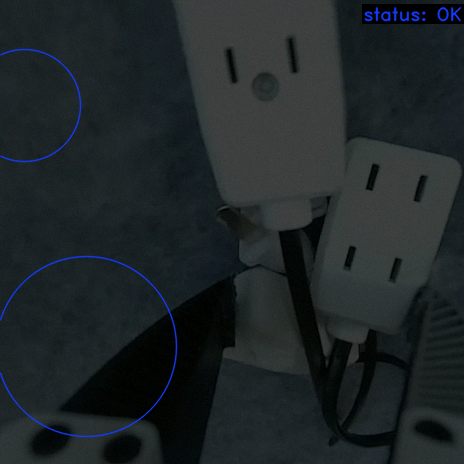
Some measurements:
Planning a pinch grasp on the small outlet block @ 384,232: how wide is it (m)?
0.030 metres
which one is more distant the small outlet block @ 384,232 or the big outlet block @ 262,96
the small outlet block
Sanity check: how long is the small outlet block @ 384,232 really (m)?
0.050 metres
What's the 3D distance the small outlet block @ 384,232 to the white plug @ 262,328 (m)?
0.045 metres
